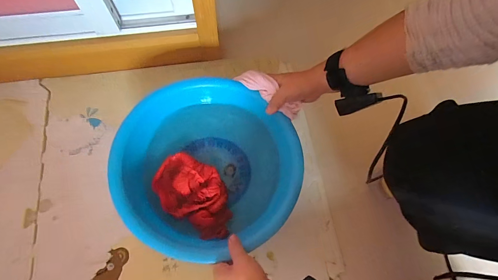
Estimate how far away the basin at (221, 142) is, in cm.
53.4
